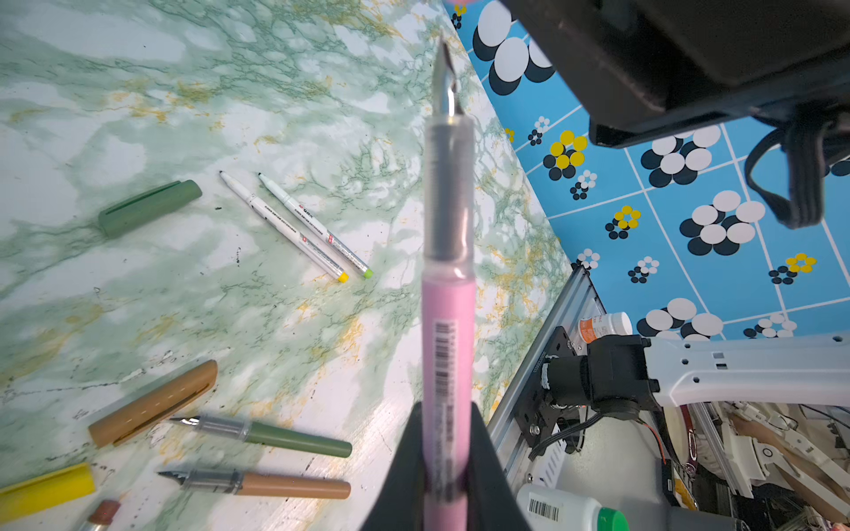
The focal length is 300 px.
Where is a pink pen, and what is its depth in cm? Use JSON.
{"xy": [444, 454], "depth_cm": 6.6}
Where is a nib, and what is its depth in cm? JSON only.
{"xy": [172, 474], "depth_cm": 17.2}
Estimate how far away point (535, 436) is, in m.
0.389
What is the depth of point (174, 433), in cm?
18.3
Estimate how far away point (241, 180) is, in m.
0.252
